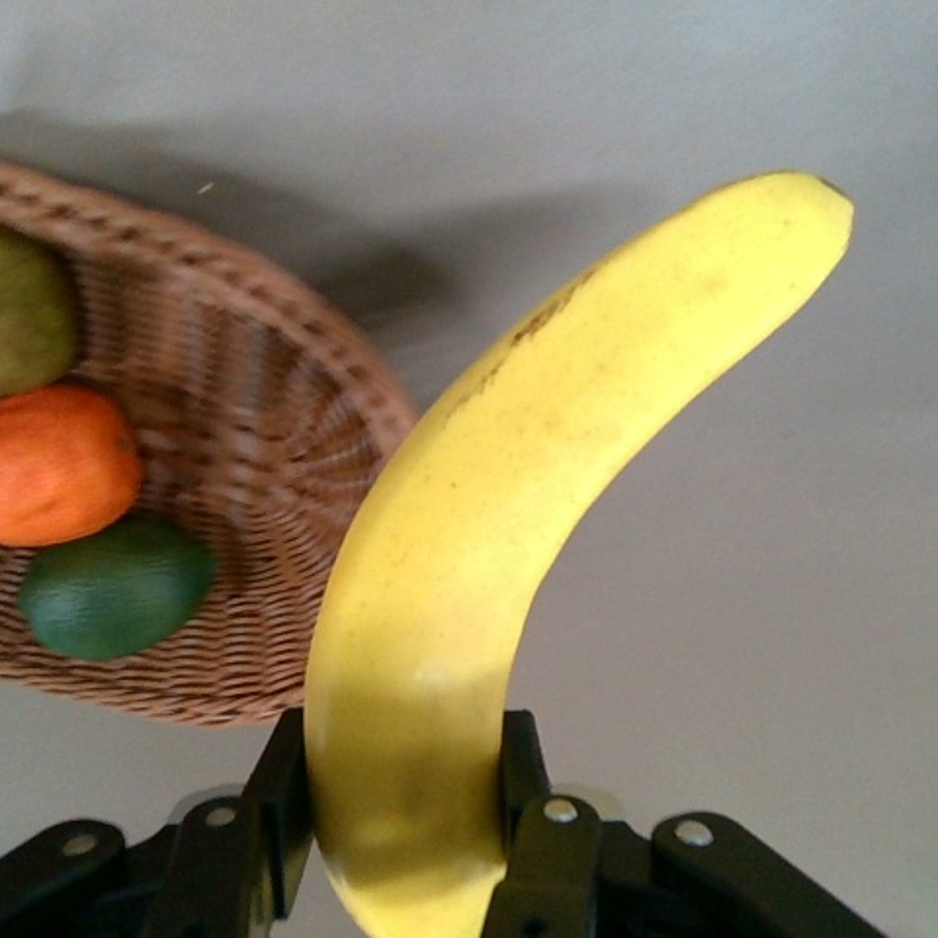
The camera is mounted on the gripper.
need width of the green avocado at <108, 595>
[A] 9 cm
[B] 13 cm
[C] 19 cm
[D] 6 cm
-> [D] 6 cm
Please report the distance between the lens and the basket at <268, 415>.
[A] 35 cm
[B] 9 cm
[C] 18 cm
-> [A] 35 cm
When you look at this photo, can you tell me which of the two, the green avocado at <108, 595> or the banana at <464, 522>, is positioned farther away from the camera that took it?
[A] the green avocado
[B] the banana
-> [A] the green avocado
